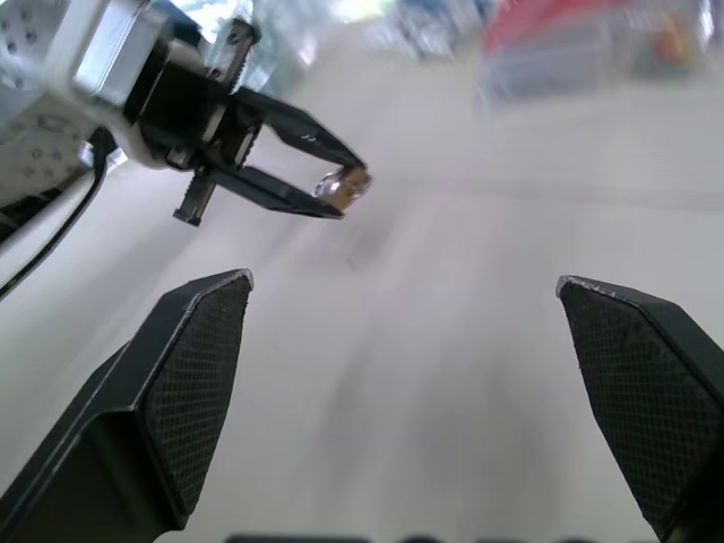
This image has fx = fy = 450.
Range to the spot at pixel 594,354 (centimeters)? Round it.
9 centimeters

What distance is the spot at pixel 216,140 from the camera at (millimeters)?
203 millimeters

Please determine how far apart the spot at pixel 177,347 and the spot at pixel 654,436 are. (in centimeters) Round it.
7 centimeters

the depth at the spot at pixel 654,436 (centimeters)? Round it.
7 centimeters

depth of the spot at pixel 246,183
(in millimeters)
217 millimeters

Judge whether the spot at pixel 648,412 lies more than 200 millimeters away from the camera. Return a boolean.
False

